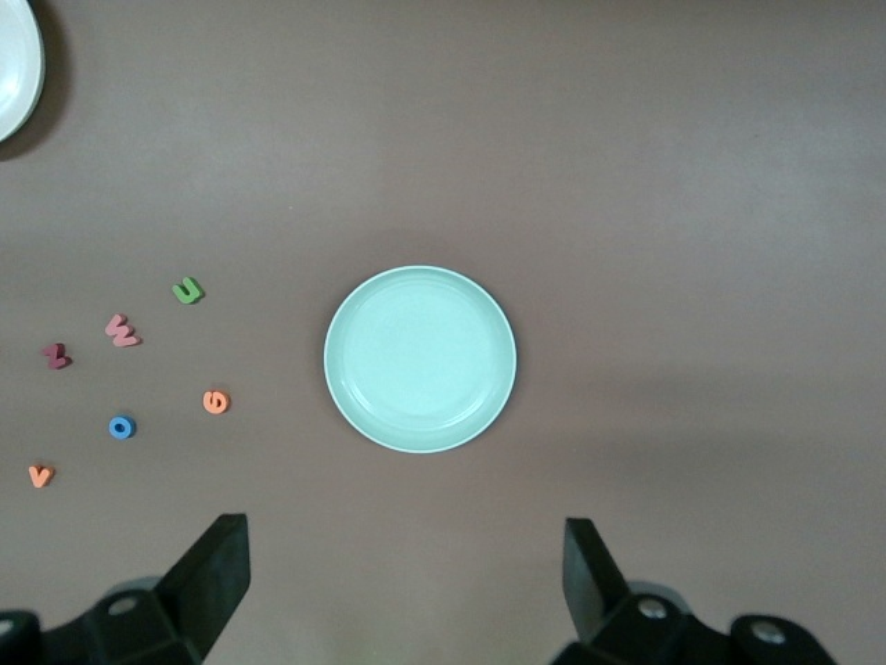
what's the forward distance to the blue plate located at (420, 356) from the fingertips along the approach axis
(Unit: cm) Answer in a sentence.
The along-axis distance from the fingertips to the blue plate located at (420, 356) works out to 41.2 cm.
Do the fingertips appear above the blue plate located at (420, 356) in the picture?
No.
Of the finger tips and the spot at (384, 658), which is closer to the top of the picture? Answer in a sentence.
The finger tips are nearer the top of the picture than the spot at (384, 658).
